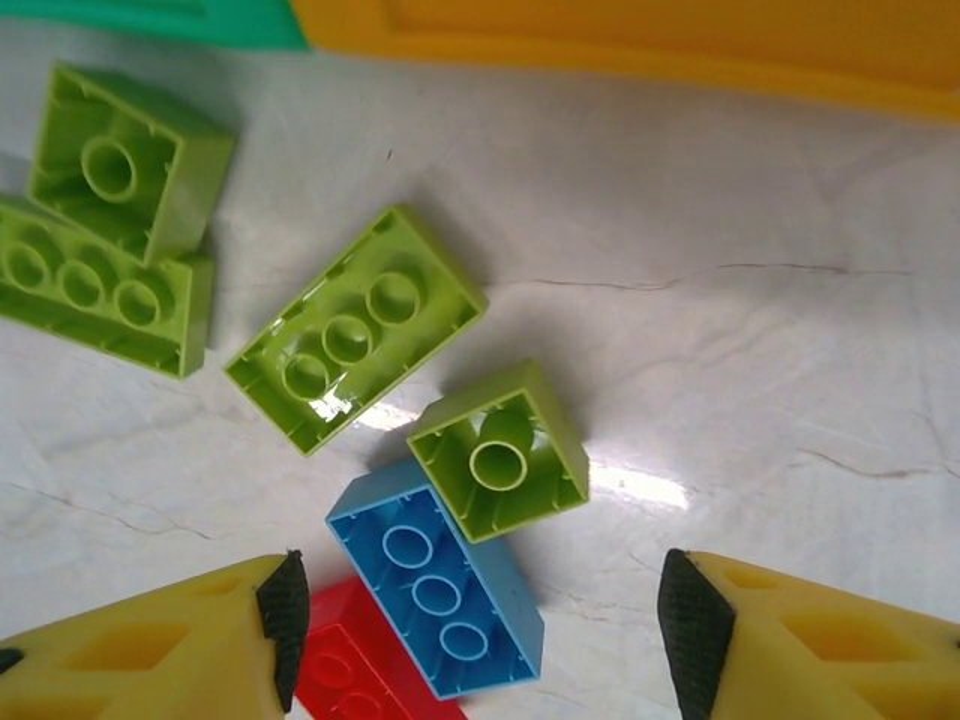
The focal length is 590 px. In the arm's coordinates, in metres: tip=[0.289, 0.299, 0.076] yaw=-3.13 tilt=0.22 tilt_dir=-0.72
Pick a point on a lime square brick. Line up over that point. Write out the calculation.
Lime square brick: pixel (498, 452)
Spot straight below the gripper: (513, 453)
Gap right in the image ~ -0.004 m
Gap up in the image ~ -0.003 m
Image right, in the arm's axes = (cos(yaw), sin(yaw)) = (cos(-3.13), sin(-3.13)) = (-1.000, -0.012)
Image up, in the arm's axes = (-sin(yaw), cos(yaw)) = (0.012, -1.000)
Move = gap right * image right + gap up * image up = -0.004 * (-1.000, -0.012) + (-0.003) * (0.012, -1.000) = (0.004, 0.003) m
Goal = tip + move = (0.289, 0.299) + (0.004, 0.003) = (0.293, 0.302) m
Distance to move = sqrt(0.004**2 + 0.003**2) = 0.005 m
Lined up before the move (within 0.02 m)? 0.005 < 0.02, so yes
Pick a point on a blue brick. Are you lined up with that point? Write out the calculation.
Blue brick: pixel (437, 576)
Spot straight below the gripper: (513, 453)
Gap right in the image ~ -0.018 m
Gap up in the image ~ -0.036 m
Image right, in the arm's axes = (cos(yaw), sin(yaw)) = (cos(-3.13), sin(-3.13)) = (-1.000, -0.012)
Image up, in the arm's axes = (-sin(yaw), cos(yaw)) = (0.012, -1.000)
Move = gap right * image right + gap up * image up = -0.018 * (-1.000, -0.012) + (-0.036) * (0.012, -1.000) = (0.018, 0.036) m
Goal = tip + move = (0.289, 0.299) + (0.018, 0.036) = (0.307, 0.335) m
Distance to move = sqrt(0.018**2 + 0.036**2) = 0.040 m
Lined up (within 0.02 m)? 0.040 >= 0.02, so no
